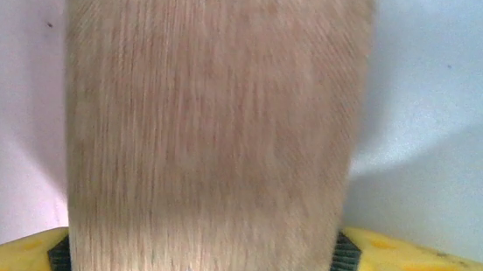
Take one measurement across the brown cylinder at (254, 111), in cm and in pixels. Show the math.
Actual span ≈ 5.8 cm
Endpoints: (66, 111), (358, 111)
Apparent span = 358 − 66 = 292 px
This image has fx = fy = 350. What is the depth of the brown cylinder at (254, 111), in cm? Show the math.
Depth = focal length × actual span / apparent span = 350 × 5.8 / 292 = 7.0 cm
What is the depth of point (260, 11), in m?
0.06
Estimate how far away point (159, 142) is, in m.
0.07
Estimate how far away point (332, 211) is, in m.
0.07
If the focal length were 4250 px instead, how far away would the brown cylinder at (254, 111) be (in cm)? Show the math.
Depth = focal length × actual span / apparent span = 4250 × 5.8 / 292 = 84.4 cm
